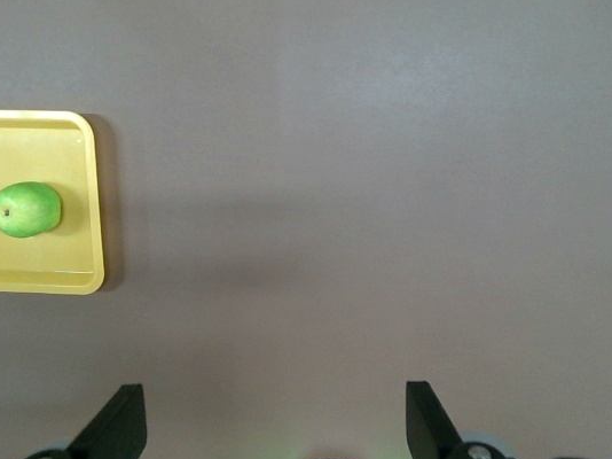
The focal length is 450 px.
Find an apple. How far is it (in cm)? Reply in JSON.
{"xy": [25, 209], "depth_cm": 59.3}
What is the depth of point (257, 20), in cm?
58.4
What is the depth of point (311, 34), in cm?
58.4
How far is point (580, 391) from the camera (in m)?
0.673
